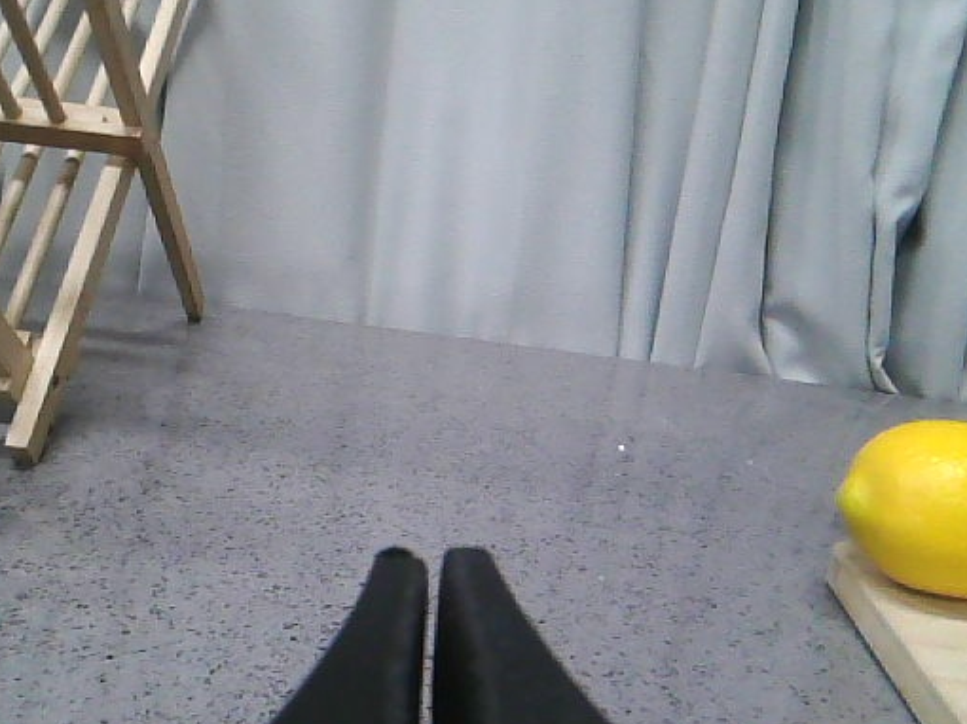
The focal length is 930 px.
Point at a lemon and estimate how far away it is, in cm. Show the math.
Position in the image: (937, 499)
Edge pixels: (938, 421), (938, 594)
Size in the image = 594 − 421 = 173 px
Physical size ≈ 6.3 cm
Depth = focal length × physical size ÷ size in the image = 930 × 6.3 ÷ 173 = 33.9 cm
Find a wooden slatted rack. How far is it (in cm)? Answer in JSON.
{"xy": [52, 16], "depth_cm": 58.3}
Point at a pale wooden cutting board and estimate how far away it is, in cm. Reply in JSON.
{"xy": [962, 660], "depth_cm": 31.2}
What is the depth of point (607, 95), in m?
0.669
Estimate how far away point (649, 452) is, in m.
0.525
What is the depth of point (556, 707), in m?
0.079
